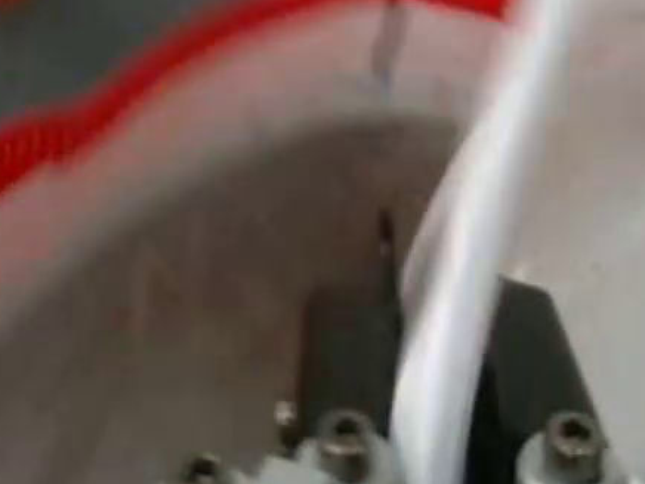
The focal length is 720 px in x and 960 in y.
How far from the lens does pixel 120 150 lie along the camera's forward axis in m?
0.171

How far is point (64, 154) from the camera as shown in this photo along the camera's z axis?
0.170 m

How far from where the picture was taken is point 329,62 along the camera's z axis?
0.554 feet

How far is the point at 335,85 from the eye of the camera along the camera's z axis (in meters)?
0.170

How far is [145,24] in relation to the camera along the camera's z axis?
0.589 meters

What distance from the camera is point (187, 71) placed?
169mm

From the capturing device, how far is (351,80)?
16.9 centimetres
